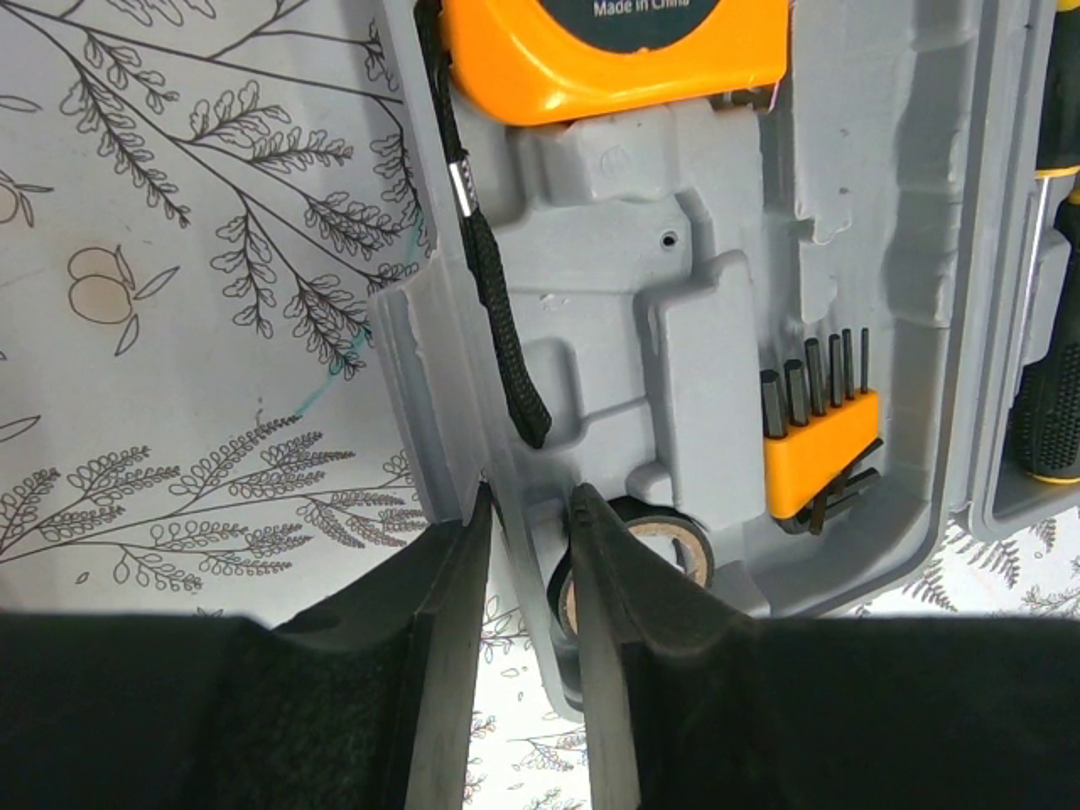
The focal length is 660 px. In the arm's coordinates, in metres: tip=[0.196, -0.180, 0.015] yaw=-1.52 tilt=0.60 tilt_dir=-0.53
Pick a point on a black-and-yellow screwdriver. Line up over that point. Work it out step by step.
Black-and-yellow screwdriver: pixel (1043, 426)
Spot straight below the gripper: (527, 495)
Offset right in the image ≈ 0.153 m
Offset up in the image ≈ 0.001 m
Image right, in the arm's axes = (cos(yaw), sin(yaw)) = (cos(-1.52), sin(-1.52)) = (0.051, -0.999)
Image up, in the arm's axes = (-sin(yaw), cos(yaw)) = (0.999, 0.051)
Move = offset right · image right + offset up · image up = 0.153 · (0.051, -0.999) + 0.001 · (0.999, 0.051) = (0.009, -0.153) m
Target = tip + move = (0.196, -0.180) + (0.009, -0.153) = (0.205, -0.333) m
Length of the move = √(0.009² + (-0.153)²) = 0.153 m
Lined up already (within 0.02 m)? 0.153 ≥ 0.02, so no
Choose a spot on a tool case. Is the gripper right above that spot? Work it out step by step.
Tool case: pixel (692, 237)
Spot straight below the gripper: (527, 495)
Offset right in the image ≈ 0.034 m
Offset up in the image ≈ 0.057 m
Image right, in the arm's axes = (cos(yaw), sin(yaw)) = (cos(-1.52), sin(-1.52)) = (0.051, -0.999)
Image up, in the arm's axes = (-sin(yaw), cos(yaw)) = (0.999, 0.051)
Move = offset right · image right + offset up · image up = 0.034 · (0.051, -0.999) + 0.057 · (0.999, 0.051) = (0.059, -0.031) m
Target = tip + move = (0.196, -0.180) + (0.059, -0.031) = (0.255, -0.211) m
Length of the move = √(0.059² + (-0.031)²) = 0.067 m
Lined up (within 0.02 m)? 0.067 ≥ 0.02, so no
